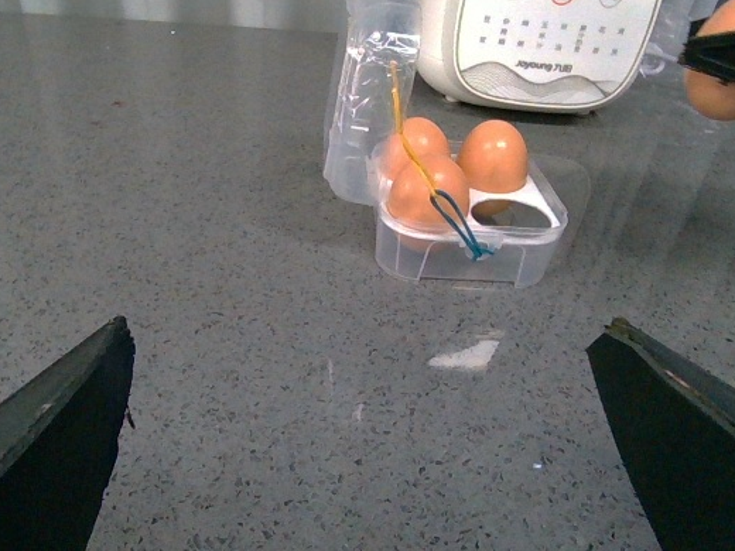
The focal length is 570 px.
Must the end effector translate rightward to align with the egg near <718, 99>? Yep
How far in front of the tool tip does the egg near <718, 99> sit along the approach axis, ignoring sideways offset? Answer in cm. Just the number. 16.7
